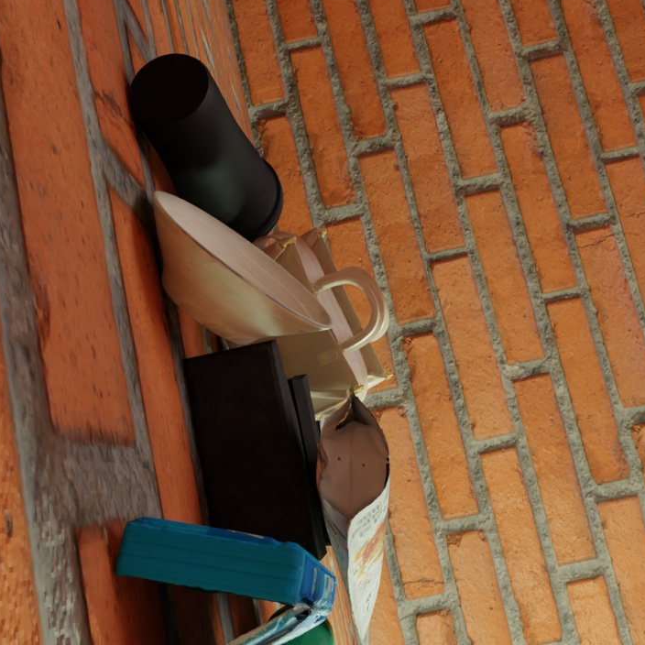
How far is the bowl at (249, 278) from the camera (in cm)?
67.8
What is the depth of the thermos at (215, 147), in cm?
79.1
